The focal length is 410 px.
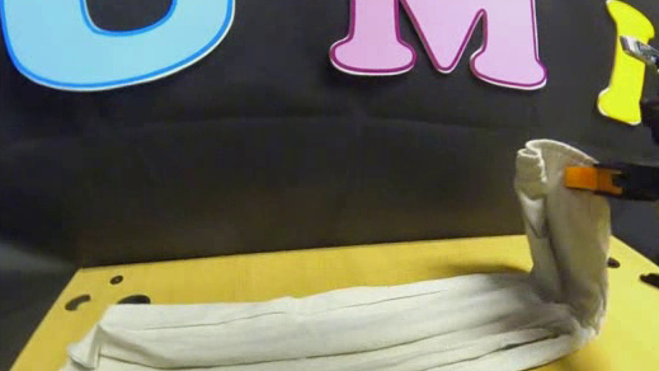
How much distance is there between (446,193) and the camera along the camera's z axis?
2.153ft

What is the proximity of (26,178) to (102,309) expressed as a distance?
0.259m

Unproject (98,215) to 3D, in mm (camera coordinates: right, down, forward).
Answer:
(-357, 38, 560)

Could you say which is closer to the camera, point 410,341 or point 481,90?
point 410,341

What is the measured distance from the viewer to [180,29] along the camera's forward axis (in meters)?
0.438

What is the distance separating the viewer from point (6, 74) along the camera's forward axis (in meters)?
0.393

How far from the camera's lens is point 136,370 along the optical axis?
0.376m

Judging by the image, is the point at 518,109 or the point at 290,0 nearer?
the point at 290,0

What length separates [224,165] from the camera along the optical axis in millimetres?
556

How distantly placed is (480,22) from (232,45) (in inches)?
13.51

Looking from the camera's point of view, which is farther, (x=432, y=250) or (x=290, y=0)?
(x=432, y=250)

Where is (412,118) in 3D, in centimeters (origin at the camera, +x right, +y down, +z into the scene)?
(11.9, -11.1, 57.0)

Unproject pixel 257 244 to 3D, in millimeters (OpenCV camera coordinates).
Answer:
(-120, 111, 663)

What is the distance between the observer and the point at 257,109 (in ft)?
1.694

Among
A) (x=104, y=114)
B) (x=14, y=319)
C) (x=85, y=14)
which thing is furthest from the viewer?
(x=14, y=319)

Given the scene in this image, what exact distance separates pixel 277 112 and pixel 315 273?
0.284m

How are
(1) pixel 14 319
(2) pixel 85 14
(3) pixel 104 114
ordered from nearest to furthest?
1. (2) pixel 85 14
2. (3) pixel 104 114
3. (1) pixel 14 319

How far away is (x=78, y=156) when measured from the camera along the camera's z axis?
1.600ft

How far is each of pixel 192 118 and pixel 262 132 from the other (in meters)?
0.094

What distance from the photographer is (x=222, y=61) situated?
47.2 cm

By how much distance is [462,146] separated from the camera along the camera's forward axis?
2.006 ft

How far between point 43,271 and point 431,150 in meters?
0.700

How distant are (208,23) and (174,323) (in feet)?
1.445
